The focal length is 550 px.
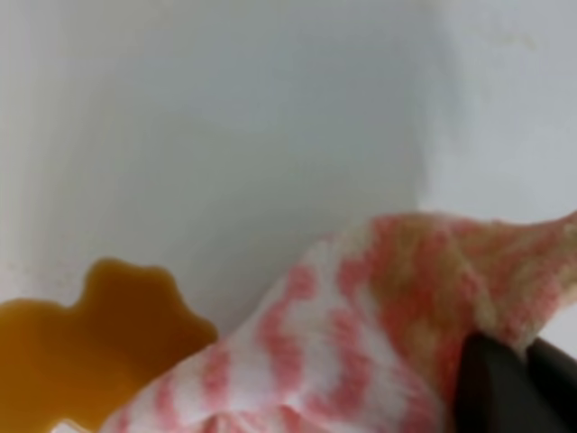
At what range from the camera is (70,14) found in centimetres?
18.2

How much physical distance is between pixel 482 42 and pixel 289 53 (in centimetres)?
7.5

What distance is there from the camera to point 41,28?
0.606 feet

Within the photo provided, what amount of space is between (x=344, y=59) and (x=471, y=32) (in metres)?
0.052

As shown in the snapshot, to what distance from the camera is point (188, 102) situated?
191 mm

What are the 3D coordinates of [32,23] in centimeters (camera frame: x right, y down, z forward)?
(-8.2, -6.9, 18.4)

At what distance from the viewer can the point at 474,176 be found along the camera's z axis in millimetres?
209

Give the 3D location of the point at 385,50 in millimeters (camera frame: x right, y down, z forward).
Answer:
(38, -65, 197)

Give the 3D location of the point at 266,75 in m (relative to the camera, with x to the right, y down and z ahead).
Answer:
(-0.004, -0.055, 0.193)

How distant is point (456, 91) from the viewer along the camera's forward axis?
0.673 ft

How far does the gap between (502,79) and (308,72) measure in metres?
0.075

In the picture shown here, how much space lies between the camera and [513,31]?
209 millimetres

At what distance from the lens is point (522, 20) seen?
0.686 ft

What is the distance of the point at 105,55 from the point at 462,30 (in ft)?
0.426

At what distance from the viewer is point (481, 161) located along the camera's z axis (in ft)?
0.682

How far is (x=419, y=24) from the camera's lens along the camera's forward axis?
19.8 centimetres
